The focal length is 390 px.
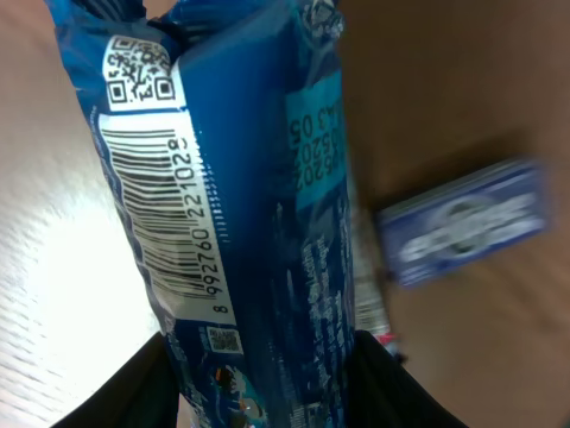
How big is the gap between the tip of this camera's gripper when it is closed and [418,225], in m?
0.115

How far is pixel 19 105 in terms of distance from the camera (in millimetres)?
159

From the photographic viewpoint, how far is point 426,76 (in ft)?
0.614

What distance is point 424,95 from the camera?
0.190 meters

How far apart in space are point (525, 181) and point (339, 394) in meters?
0.156

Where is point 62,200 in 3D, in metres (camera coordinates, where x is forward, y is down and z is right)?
(0.172, -0.006, -0.104)

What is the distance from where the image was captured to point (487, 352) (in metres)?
0.241

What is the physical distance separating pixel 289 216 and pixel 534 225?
18.0cm

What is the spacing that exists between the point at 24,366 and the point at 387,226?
198 mm

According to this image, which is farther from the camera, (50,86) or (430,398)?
(50,86)

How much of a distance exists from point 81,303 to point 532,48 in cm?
25.6

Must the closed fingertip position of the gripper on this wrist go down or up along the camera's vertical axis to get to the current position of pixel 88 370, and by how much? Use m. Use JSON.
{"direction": "down", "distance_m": 0.050}

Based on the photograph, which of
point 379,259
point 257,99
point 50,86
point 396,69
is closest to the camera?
point 257,99

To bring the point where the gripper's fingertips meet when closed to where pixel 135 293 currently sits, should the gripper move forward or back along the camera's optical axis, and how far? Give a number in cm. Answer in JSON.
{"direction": "forward", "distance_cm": 9.6}

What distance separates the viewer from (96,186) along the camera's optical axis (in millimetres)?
174

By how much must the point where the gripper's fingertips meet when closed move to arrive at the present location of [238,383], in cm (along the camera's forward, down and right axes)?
(-2.4, -0.2, -0.2)

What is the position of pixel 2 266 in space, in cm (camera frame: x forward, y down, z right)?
(17.6, 2.5, -13.6)

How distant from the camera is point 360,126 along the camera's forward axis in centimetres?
18.8

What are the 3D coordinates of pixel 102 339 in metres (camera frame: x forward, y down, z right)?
(0.194, 0.065, -0.095)

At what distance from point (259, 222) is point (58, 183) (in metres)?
0.151

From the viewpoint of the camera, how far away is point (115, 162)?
59mm

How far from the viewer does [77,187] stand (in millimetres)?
172

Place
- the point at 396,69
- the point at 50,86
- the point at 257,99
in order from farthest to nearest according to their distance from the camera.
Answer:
the point at 396,69 > the point at 50,86 > the point at 257,99

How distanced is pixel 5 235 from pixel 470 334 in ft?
0.844

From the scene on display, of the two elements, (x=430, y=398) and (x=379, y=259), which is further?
(x=379, y=259)

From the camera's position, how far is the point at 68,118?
0.537 feet

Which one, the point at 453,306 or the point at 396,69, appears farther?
the point at 453,306
